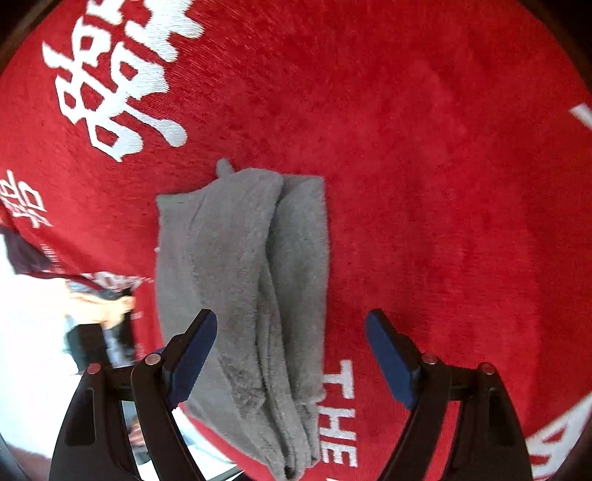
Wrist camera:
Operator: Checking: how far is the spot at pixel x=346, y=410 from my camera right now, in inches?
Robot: 4.6 in
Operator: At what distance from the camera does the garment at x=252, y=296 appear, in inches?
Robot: 5.5 in
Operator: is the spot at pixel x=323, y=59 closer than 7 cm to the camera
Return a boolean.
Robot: false
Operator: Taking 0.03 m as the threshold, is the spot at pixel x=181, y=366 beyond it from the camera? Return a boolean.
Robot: true
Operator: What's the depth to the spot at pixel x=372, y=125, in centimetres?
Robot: 11.8 cm
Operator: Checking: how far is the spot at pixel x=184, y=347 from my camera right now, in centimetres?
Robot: 7.9 cm
